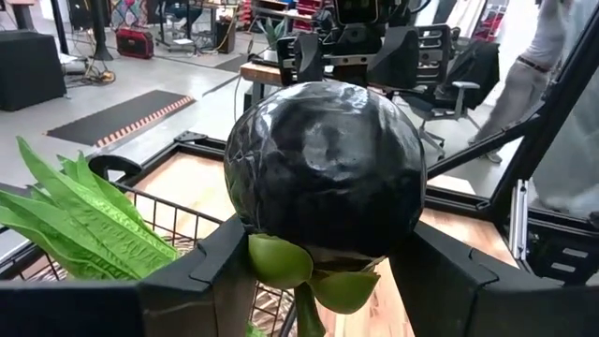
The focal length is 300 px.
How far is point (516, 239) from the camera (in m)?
0.58
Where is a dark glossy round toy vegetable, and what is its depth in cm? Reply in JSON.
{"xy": [322, 160], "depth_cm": 7.9}
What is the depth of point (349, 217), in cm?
7.9
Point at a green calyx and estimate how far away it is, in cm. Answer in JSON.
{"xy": [280, 262], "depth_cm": 8.1}
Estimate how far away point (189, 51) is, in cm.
555.5
